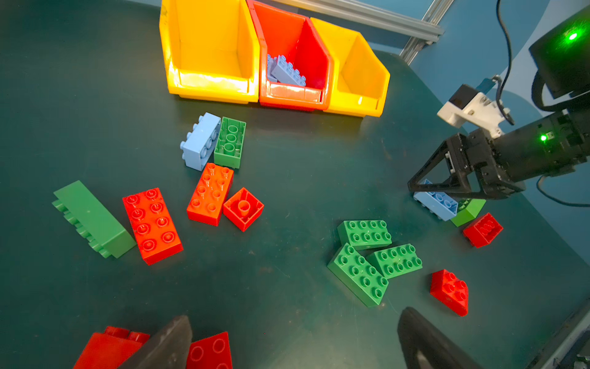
Where along the depth axis is the green brick @ x=76, y=203, counting from the camera in centimetres? No need to be exact. -> It's 17 cm away.
What's your best estimate of how long the light blue lego @ x=197, y=148 is in centimetres? No need to be exact. -> It's 7 cm long.
Give an estimate of the distance between the light blue lego @ x=197, y=148 and the yellow bin @ x=207, y=33. (Unit: centimetres) No need to be exact. -> Looks like 25 cm.
